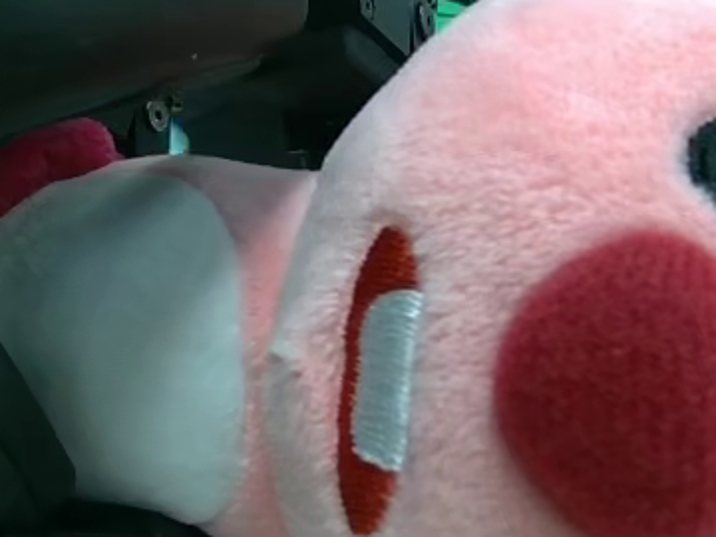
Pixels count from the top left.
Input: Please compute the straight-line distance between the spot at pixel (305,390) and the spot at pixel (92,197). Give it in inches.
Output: I get 1.6 inches.
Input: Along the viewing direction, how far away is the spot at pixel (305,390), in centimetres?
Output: 8.0 centimetres from the camera.
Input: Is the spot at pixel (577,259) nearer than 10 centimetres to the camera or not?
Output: yes
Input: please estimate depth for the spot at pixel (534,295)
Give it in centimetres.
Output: Approximately 6.8 centimetres.
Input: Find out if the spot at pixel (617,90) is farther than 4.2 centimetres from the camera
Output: yes
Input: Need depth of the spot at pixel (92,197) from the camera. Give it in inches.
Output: The depth is 3.9 inches.
